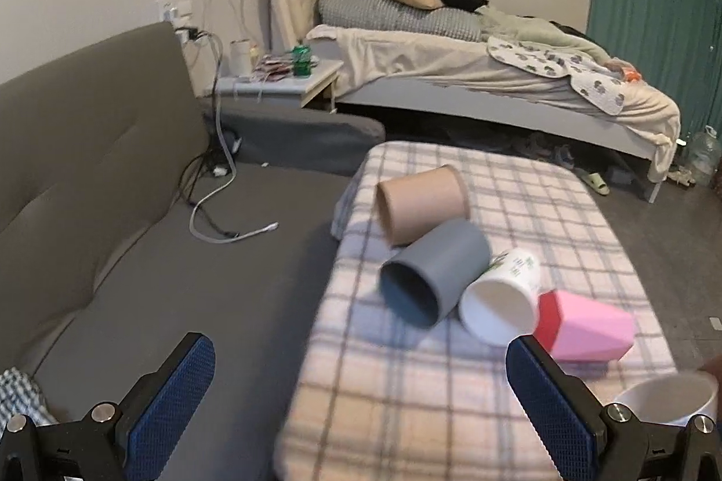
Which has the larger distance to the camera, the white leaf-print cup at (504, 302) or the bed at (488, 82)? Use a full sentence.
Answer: Comparing the bed at (488, 82) and the white leaf-print cup at (504, 302), the more distant object is the bed.
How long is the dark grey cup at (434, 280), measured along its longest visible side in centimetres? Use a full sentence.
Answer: End to end, the dark grey cup at (434, 280) spans about 11.7 cm.
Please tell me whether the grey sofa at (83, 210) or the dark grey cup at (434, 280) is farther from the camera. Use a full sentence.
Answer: Between the grey sofa at (83, 210) and the dark grey cup at (434, 280), the more distant from the lens is the grey sofa.
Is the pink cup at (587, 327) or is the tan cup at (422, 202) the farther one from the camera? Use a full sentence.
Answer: As for the pink cup at (587, 327) and the tan cup at (422, 202), the farther away is the tan cup.
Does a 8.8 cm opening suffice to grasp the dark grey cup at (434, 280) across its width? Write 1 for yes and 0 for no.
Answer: 1
